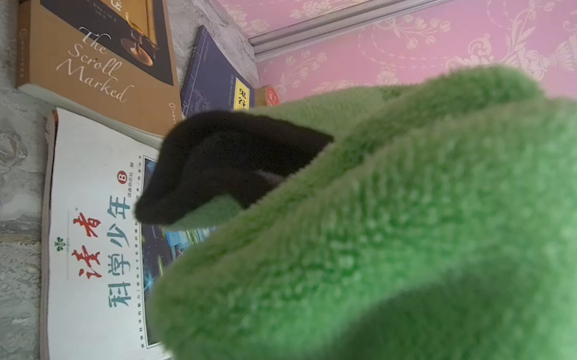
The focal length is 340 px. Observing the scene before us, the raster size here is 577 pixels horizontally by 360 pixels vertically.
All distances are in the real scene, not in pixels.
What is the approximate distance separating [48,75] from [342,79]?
0.61m

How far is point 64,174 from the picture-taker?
27.0cm

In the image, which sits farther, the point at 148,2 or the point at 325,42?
the point at 325,42

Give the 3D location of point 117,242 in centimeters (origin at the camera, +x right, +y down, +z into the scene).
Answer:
(-14.3, 5.0, 30.5)

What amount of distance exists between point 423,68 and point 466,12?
0.473 ft

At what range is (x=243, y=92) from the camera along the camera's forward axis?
0.59m

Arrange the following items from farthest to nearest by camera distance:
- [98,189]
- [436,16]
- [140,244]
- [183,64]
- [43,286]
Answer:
[436,16] > [183,64] > [140,244] > [98,189] > [43,286]

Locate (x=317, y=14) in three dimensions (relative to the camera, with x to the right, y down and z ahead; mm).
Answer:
(70, -346, 769)

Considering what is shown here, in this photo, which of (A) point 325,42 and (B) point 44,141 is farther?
(A) point 325,42

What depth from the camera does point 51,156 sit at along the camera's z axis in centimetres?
26.5

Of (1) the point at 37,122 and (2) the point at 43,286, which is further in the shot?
(1) the point at 37,122

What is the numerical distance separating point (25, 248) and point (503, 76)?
0.28 meters

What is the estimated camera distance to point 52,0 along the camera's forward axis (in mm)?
288

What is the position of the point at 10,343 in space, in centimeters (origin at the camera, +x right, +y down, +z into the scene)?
(-16.1, 9.1, 21.7)

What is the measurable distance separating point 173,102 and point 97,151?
0.11 meters

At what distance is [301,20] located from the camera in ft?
2.57

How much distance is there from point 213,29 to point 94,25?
0.993ft

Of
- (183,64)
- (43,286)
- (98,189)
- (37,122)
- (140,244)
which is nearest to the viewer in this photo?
(43,286)

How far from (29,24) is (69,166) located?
0.10 meters

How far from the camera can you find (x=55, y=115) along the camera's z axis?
0.27 meters

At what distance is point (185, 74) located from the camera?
0.48 m

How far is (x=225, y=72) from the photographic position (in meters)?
0.56

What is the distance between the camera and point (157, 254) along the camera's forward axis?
34.6 cm
